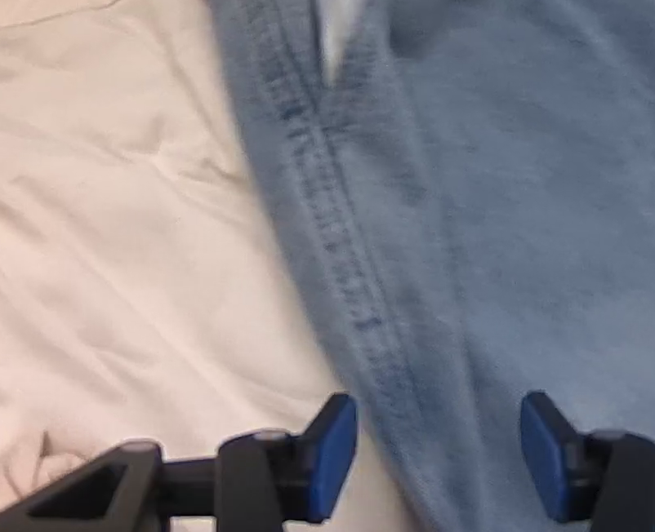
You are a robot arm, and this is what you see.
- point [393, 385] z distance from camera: 18.7 centimetres.
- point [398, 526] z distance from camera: 19.7 centimetres.
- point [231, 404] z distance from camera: 20.3 centimetres.
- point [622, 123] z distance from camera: 23.3 centimetres.
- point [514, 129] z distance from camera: 22.9 centimetres.
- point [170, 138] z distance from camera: 22.0 centimetres.
